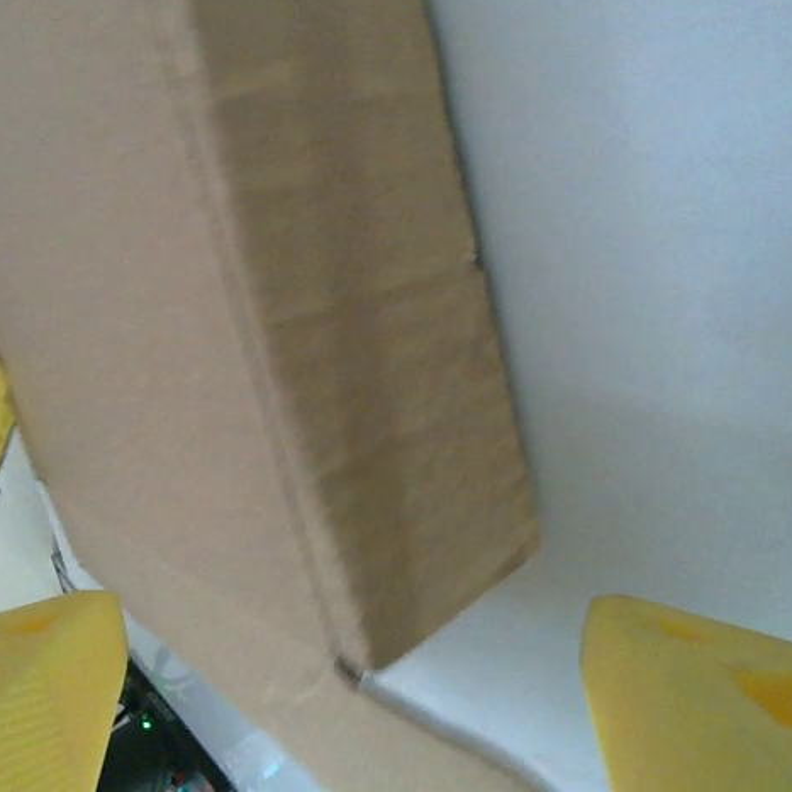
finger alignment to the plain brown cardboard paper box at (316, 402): Left 0.3 inches / up 0.7 inches
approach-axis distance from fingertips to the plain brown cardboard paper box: 1.2 inches
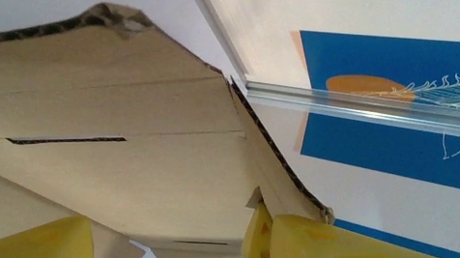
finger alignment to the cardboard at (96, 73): Left 0.8 inches / up 1.5 inches
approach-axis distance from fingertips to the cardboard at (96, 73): 0.4 inches
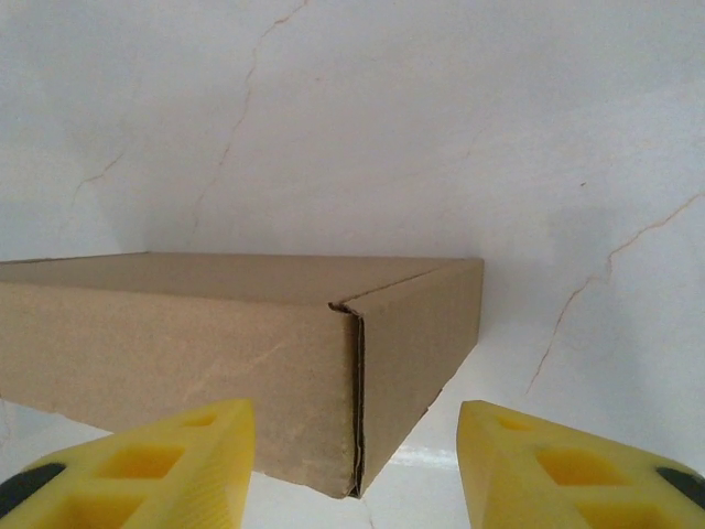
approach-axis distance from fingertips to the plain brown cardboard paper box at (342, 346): 1.0 inches
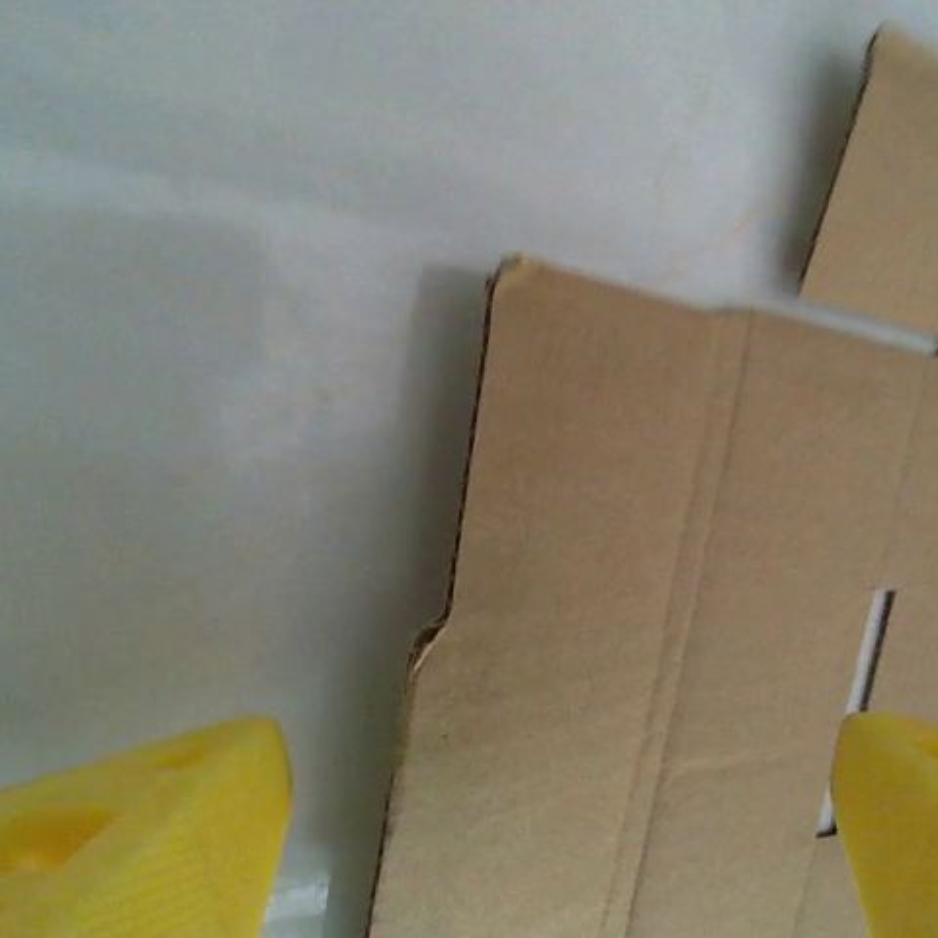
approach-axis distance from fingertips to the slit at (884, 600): 2.8 inches
